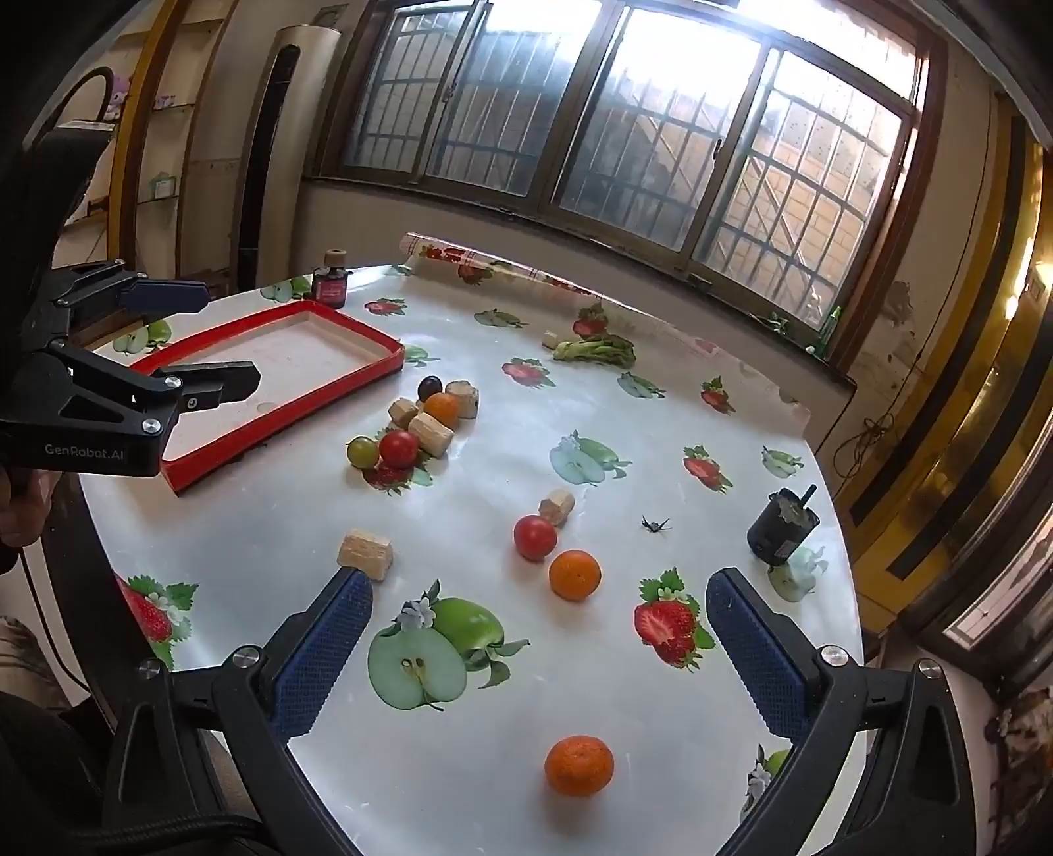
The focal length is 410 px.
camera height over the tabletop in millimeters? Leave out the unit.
236
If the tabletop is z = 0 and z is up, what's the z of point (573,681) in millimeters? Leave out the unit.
0
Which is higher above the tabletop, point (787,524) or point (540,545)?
point (787,524)
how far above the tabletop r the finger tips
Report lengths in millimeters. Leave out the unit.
134
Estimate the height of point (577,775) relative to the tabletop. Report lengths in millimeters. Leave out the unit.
31
